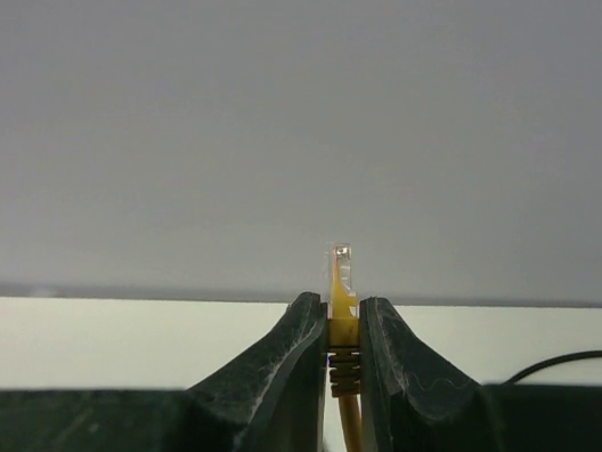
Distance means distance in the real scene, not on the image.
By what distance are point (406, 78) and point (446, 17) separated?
0.042 meters

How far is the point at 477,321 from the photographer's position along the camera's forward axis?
0.457 meters

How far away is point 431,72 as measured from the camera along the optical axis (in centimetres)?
26.9

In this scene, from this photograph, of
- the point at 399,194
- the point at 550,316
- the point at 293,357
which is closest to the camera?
the point at 293,357

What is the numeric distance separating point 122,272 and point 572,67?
45.9 cm

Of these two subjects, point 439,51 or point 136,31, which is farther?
point 136,31

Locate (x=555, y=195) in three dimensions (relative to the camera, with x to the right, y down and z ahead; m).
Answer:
(0.177, -0.021, 0.327)

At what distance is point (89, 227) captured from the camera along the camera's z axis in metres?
0.467

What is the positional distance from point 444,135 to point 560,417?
292 millimetres

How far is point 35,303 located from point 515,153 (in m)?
0.574

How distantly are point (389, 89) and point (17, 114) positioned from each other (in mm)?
253

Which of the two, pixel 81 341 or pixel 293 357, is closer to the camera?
pixel 293 357

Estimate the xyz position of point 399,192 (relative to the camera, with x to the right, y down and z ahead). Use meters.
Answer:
(0.072, -0.024, 0.354)

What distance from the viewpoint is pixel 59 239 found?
19.45 inches

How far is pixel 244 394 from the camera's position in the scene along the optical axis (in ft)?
0.248

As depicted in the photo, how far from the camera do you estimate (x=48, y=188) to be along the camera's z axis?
0.423m

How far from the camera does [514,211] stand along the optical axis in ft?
1.141

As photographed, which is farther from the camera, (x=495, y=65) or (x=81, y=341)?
(x=81, y=341)

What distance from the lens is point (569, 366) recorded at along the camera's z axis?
16.17 inches

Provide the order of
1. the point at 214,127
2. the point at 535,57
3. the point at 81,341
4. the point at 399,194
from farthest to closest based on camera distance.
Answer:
the point at 81,341, the point at 399,194, the point at 214,127, the point at 535,57

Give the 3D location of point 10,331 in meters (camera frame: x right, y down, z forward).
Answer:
(-0.340, 0.125, 0.614)

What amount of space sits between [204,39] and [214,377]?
23.4 cm

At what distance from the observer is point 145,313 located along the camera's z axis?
0.573 m
